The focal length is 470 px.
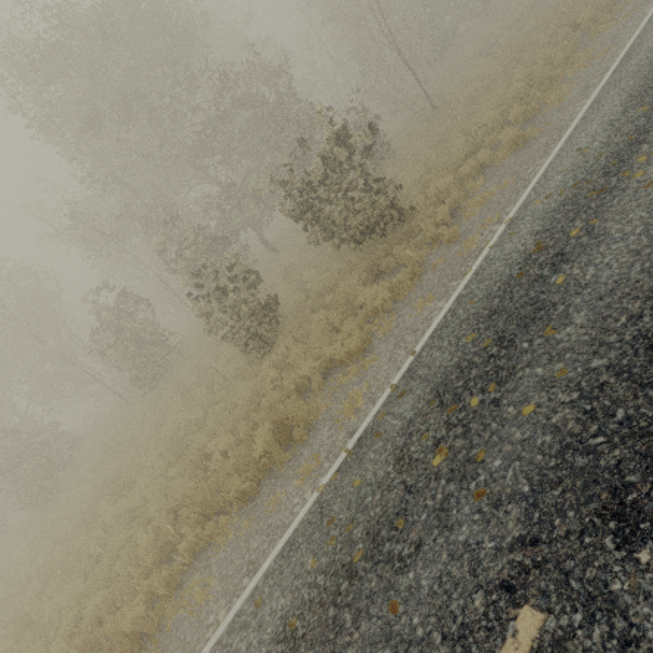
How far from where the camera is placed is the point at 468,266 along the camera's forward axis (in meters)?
8.70

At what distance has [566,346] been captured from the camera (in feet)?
17.1

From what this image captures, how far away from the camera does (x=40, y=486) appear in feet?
63.4

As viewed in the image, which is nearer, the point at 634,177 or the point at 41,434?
the point at 634,177

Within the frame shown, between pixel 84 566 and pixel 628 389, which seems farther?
pixel 84 566

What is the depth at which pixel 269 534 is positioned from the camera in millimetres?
7009

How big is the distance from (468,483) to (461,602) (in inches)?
45.8

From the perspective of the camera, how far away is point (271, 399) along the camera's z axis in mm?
10261

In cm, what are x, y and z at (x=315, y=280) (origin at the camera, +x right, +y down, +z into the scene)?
(-37, -140, 1443)

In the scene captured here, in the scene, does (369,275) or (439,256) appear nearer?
(439,256)

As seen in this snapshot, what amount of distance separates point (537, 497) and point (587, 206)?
15.4ft

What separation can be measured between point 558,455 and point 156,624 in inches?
259

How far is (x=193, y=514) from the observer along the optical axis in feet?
28.6

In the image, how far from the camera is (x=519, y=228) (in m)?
8.03

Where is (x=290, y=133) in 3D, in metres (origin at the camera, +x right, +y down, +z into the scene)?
(-1.60, -8.28, 20.39)

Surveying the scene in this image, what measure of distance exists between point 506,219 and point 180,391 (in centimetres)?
1286

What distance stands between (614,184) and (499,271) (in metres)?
1.88

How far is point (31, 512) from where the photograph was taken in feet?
68.9

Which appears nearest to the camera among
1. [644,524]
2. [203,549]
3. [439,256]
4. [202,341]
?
[644,524]

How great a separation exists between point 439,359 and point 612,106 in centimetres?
604

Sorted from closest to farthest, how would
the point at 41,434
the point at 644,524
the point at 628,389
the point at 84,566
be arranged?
the point at 644,524
the point at 628,389
the point at 84,566
the point at 41,434

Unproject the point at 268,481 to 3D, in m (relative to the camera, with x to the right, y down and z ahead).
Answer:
(-1.04, 2.76, 8.22)

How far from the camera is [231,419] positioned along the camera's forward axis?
10690mm
